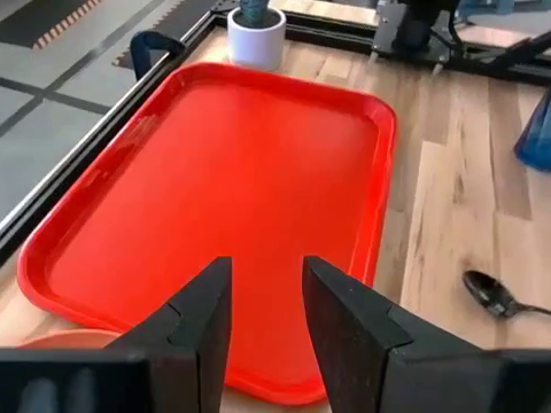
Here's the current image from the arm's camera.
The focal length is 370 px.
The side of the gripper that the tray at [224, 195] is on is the left.
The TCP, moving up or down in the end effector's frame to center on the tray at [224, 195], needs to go 3.4 inches down.
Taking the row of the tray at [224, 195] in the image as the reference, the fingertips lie below it.
